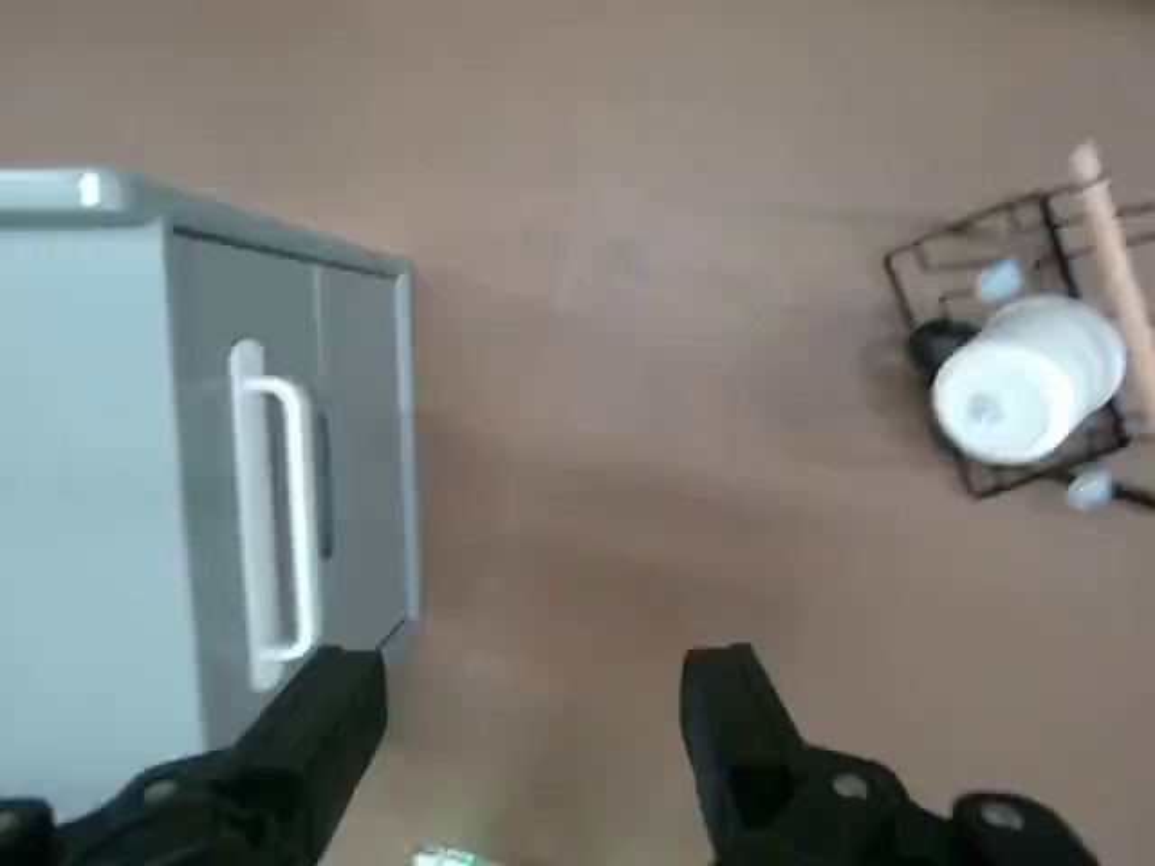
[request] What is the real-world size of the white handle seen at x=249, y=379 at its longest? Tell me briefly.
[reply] Looks like 169 mm.
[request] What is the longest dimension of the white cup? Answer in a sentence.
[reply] I'd say 124 mm.
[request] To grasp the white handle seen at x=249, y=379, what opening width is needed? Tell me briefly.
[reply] Close to 41 mm.
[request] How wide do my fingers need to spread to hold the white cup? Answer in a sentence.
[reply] I'd say 84 mm.
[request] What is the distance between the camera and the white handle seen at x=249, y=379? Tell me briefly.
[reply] Around 386 mm.
